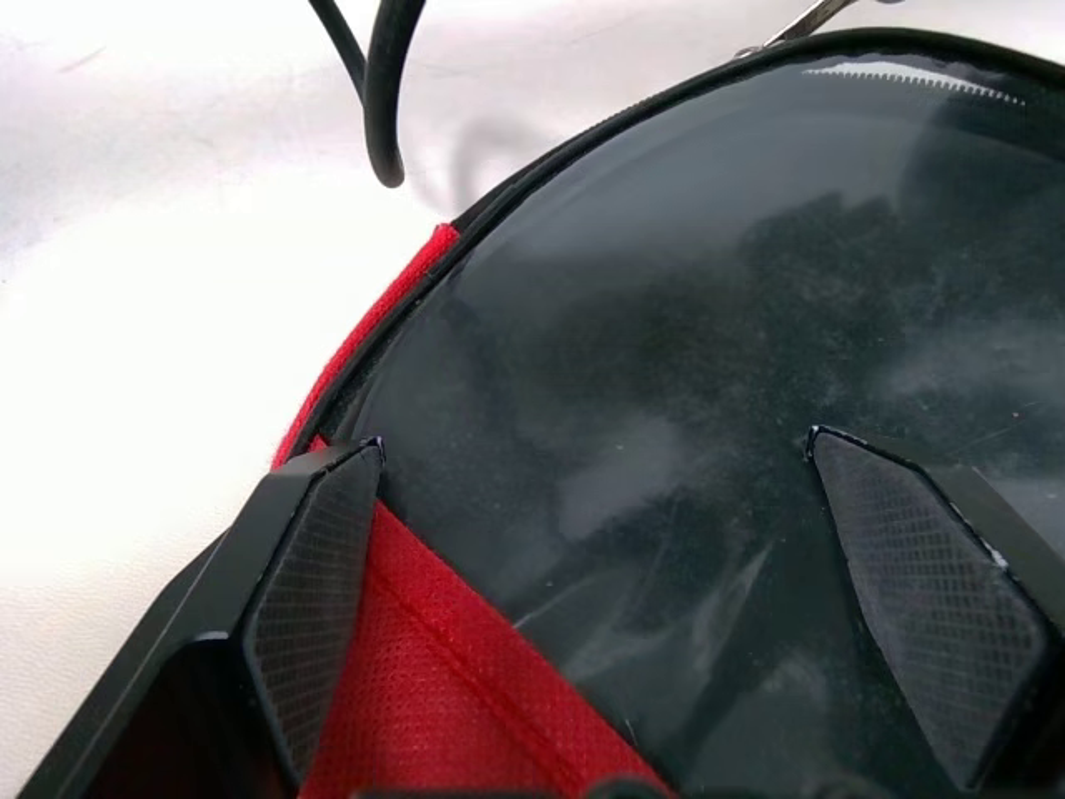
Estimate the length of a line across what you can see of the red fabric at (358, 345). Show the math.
Real span ≈ 5.1 cm
Edge pixels: (273, 460), (448, 225)
Apparent span = √((448 − 273)² + (460 − 225)²) = 293 px
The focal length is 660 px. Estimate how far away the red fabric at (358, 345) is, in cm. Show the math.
Distance from the camera = focal length × real span / apparent span = 660 × 5.1 / 293 = 11.5 cm
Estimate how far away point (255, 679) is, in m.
0.061
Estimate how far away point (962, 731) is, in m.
0.068
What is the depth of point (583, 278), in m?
0.118
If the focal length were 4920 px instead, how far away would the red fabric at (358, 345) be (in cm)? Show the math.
Distance from the camera = focal length × real span / apparent span = 4920 × 5.1 / 293 = 85.6 cm
